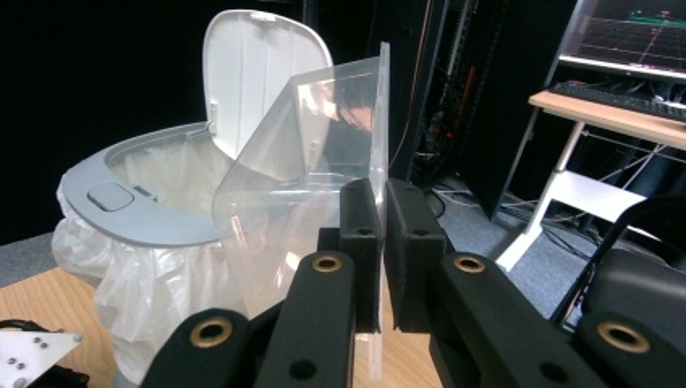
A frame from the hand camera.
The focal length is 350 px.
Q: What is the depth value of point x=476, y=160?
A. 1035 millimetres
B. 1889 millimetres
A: B
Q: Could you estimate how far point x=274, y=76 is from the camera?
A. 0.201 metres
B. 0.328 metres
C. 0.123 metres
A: B
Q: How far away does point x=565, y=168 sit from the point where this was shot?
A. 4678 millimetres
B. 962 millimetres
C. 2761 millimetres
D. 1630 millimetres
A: D
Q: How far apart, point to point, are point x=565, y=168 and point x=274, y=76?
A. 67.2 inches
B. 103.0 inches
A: A
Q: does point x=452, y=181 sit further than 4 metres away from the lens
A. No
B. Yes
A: A
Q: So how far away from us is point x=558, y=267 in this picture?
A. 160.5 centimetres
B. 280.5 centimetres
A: A
